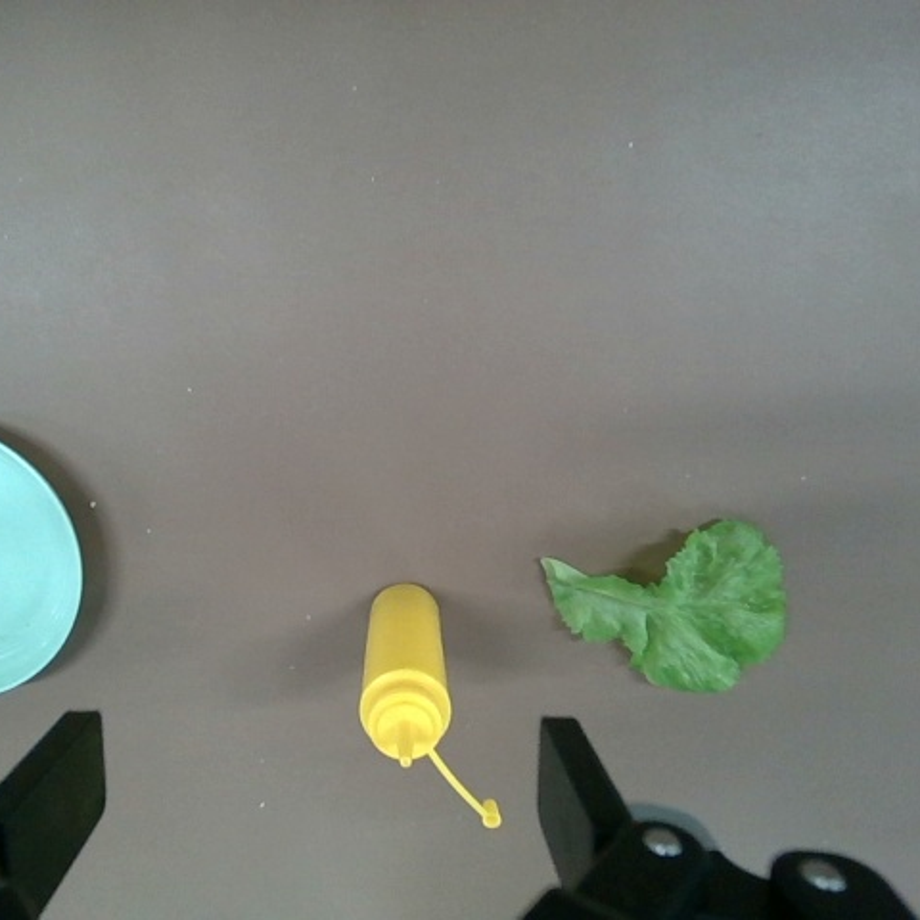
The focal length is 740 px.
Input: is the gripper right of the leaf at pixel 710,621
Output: no
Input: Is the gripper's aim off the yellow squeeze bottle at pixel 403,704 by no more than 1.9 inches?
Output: no
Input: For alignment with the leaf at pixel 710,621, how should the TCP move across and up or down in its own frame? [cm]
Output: Move 24.0 centimeters right and 8.6 centimeters down.
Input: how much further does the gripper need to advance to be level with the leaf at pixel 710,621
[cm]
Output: 32.5 centimeters or so.
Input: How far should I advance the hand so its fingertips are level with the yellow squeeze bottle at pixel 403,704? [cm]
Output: About 19.4 centimeters.
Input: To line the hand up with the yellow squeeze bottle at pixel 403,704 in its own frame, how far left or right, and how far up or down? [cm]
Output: It's 2.6 centimeters right and 8.3 centimeters down.
